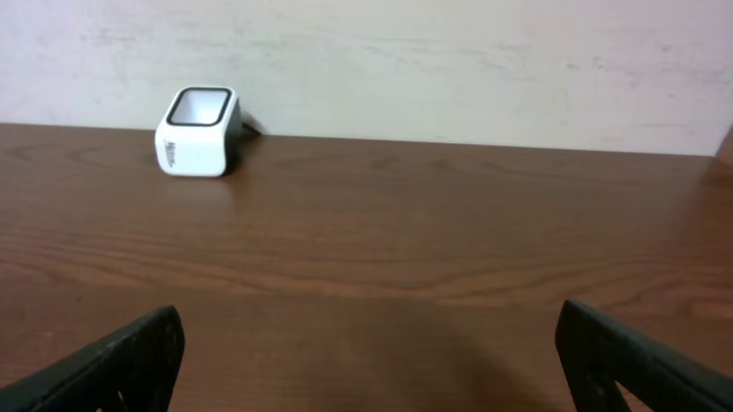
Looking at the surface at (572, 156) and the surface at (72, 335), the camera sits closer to the surface at (72, 335).
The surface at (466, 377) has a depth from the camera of 255mm.
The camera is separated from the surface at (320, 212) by 420mm.
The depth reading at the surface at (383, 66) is 536mm.
